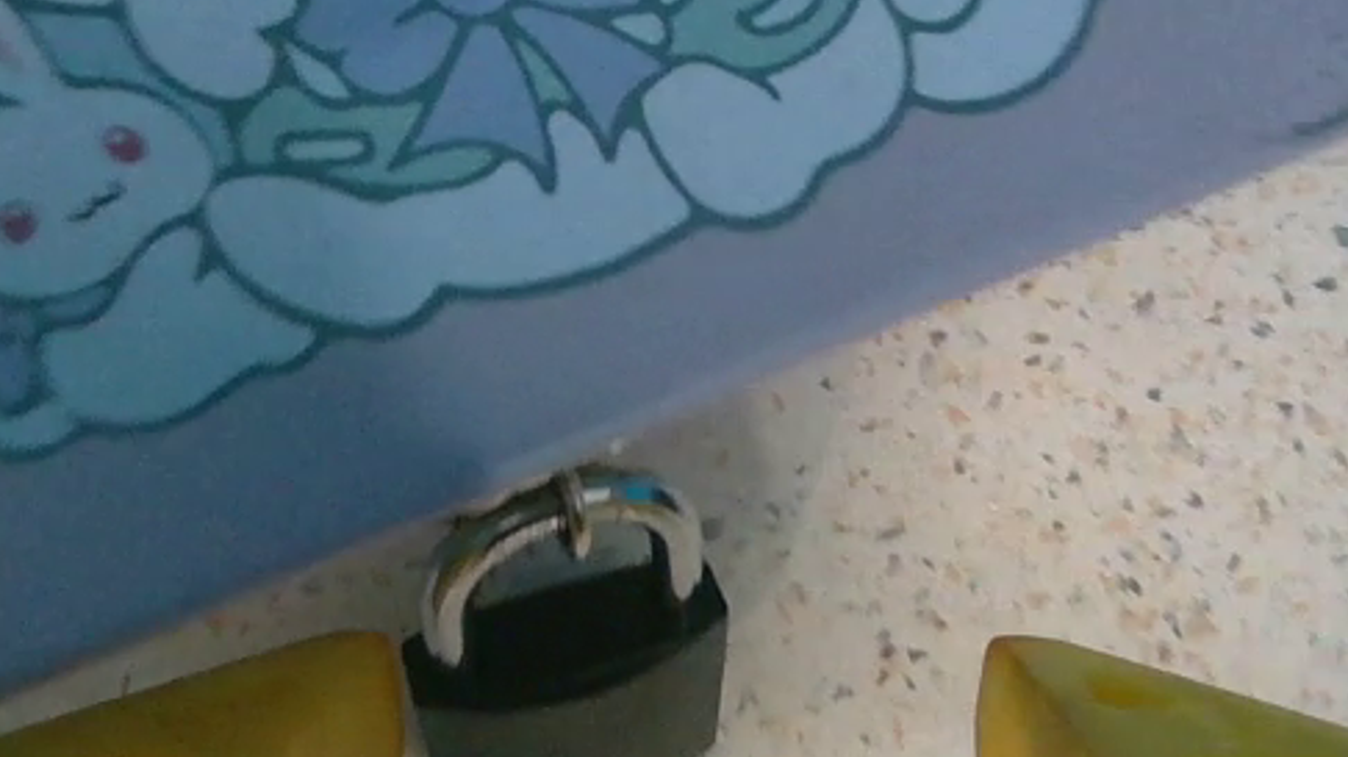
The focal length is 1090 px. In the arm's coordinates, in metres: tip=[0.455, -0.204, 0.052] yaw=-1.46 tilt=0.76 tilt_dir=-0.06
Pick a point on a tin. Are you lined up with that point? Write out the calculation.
Tin: pixel (619, 51)
Going straight down, the gripper lands at: (659, 689)
Error right in the picture ≈ -0.009 m
Error up in the picture ≈ 0.041 m
Picture right, in the arm's axes = (cos(yaw), sin(yaw)) = (cos(-1.46), sin(-1.46)) = (0.111, -0.994)
Picture up, in the arm's axes = (-sin(yaw), cos(yaw)) = (0.994, 0.111)
Move = error right × picture right + error up × picture up = -0.009 × (0.111, -0.994) + 0.041 × (0.994, 0.111) = (0.040, 0.013) m
Target = tip + move = (0.455, -0.204) + (0.040, 0.013) = (0.495, -0.191) m
Distance to move = √(0.040² + 0.013²) = 0.042 m
Lined up (within 0.02 m)? 0.042 ≥ 0.02, so no
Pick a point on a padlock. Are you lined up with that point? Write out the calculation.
Padlock: pixel (567, 683)
Going straight down, the gripper lands at: (659, 689)
Error right in the picture ≈ -0.009 m
Error up in the picture ≈ 0.001 m
Picture right, in the arm's axes = (cos(yaw), sin(yaw)) = (cos(-1.46), sin(-1.46)) = (0.111, -0.994)
Picture up, in the arm's axes = (-sin(yaw), cos(yaw)) = (0.994, 0.111)
Move = error right × picture right + error up × picture up = -0.009 × (0.111, -0.994) + 0.001 × (0.994, 0.111) = (0.000, 0.009) m
Target = tip + move = (0.455, -0.204) + (0.000, 0.009) = (0.455, -0.195) m
Distance to move = √(0.000² + 0.009²) = 0.009 m
Lined up (within 0.02 m)? 0.009 < 0.02, so yes
